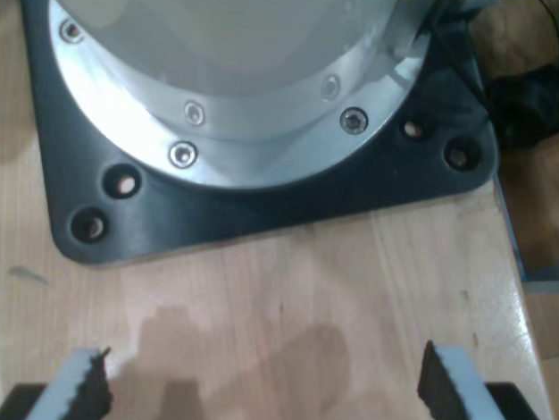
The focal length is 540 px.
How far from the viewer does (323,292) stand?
0.582ft

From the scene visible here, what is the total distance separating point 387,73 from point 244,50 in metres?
0.057

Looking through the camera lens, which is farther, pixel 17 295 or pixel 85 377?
pixel 17 295

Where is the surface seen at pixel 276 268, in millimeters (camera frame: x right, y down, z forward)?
(-1, 19, 179)

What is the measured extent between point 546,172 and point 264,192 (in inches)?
36.51

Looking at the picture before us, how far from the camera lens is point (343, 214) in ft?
0.581

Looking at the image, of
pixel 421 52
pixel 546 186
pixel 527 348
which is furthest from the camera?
pixel 546 186

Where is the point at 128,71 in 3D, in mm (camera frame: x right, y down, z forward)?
(-29, -27, 107)

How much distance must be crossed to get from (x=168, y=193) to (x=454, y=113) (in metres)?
0.096

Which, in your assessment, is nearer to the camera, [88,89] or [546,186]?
[88,89]

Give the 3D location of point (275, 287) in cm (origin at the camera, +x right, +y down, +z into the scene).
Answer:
(-0.1, 2.5, 17.8)

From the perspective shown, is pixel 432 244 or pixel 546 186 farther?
pixel 546 186

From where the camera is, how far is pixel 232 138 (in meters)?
0.133

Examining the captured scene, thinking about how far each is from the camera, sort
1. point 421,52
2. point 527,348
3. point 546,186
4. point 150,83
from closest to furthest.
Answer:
point 150,83, point 421,52, point 527,348, point 546,186

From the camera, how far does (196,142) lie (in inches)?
5.77

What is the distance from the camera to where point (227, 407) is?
173 millimetres

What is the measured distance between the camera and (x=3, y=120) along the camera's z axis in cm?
18.5

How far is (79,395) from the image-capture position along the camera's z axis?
0.110 metres

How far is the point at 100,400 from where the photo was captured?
122 millimetres

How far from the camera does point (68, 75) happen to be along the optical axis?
17.0 centimetres

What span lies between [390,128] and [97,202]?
0.096 metres

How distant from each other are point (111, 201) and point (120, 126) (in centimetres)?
2.6

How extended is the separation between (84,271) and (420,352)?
0.112m
